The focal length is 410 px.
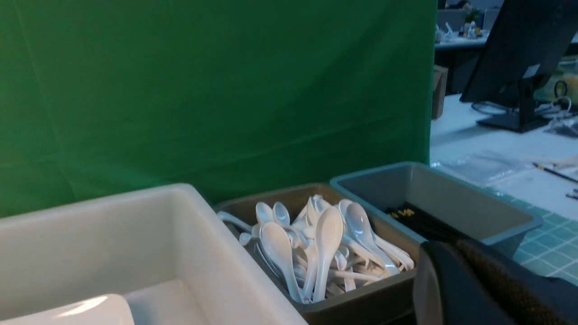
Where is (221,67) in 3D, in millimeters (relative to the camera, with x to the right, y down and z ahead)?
(-104, -150, 613)

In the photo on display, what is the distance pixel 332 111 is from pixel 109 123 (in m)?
0.37

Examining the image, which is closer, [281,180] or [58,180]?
[58,180]

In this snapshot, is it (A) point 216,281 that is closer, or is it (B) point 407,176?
(A) point 216,281

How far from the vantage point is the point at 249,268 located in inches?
16.76

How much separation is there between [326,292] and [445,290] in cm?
49.7

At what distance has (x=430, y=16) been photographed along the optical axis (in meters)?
0.79

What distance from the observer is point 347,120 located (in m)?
0.77

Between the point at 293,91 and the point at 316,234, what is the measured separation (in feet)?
0.83

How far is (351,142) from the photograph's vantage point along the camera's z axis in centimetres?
79.1

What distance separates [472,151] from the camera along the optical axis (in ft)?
4.00

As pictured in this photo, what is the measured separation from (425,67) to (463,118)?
0.86m

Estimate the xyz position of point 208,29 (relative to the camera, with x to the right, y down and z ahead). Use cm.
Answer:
(-11.8, -19.7, 58.4)

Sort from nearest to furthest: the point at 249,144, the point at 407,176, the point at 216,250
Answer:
1. the point at 216,250
2. the point at 249,144
3. the point at 407,176

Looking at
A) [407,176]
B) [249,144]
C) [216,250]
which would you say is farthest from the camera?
[407,176]

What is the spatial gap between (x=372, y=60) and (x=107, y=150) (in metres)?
0.48

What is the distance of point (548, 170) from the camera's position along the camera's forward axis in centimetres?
106.3

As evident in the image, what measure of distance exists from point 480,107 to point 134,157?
1561mm

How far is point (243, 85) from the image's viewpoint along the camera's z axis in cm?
64.1

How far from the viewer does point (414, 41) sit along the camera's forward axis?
0.79 meters

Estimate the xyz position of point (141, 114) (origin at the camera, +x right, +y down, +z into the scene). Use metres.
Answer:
(-0.211, -0.074, 0.577)

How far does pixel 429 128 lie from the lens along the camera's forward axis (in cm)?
88.8

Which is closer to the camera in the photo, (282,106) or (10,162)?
(10,162)
